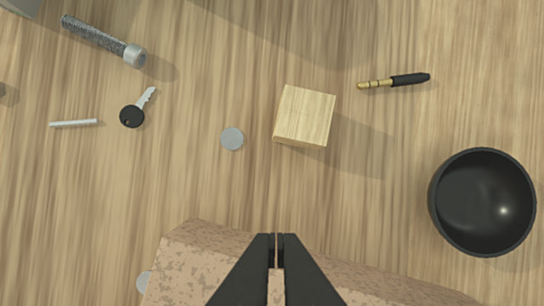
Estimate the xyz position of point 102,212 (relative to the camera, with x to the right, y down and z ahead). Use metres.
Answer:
(-0.136, 0.048, 0.228)

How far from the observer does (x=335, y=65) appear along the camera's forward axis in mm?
246

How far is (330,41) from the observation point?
0.247 meters

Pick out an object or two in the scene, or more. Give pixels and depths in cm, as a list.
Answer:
- plug [396,81]: 23.8 cm
- block [303,117]: 20.4 cm
- coin [231,138]: 23.5 cm
- bolt [107,42]: 22.3 cm
- bowl [482,202]: 24.2 cm
- key [136,110]: 23.1 cm

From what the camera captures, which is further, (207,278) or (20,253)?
(20,253)

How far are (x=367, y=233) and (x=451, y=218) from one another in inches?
2.83

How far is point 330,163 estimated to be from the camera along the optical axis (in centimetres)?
24.1

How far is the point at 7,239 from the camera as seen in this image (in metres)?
0.223

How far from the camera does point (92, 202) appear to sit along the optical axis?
0.749ft

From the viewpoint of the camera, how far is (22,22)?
23.4 centimetres

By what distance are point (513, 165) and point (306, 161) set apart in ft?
0.523

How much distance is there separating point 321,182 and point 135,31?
20.1cm

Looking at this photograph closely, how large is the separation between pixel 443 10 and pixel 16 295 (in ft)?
1.397

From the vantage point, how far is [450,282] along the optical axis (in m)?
0.240

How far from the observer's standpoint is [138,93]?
23.6 centimetres

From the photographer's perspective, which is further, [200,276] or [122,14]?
[122,14]

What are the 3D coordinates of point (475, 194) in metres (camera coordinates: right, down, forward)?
(0.173, 0.035, 0.242)

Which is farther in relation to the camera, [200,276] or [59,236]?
[59,236]
